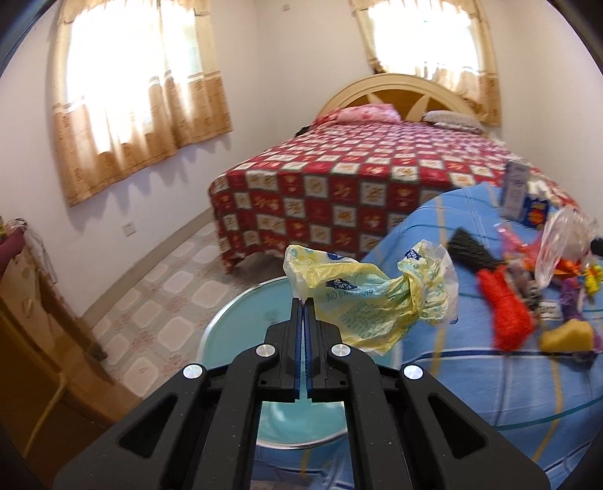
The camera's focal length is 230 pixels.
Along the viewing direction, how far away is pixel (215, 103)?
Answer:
Estimated at 164.5 centimeters.
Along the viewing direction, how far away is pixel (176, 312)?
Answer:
Estimated at 107.7 centimeters.
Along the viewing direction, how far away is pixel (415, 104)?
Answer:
Estimated at 189.7 centimeters.
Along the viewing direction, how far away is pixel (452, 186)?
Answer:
Estimated at 56.9 centimeters.
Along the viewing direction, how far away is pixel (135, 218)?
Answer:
Estimated at 128.8 centimeters.
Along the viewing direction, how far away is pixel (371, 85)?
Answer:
Estimated at 197.9 centimeters.
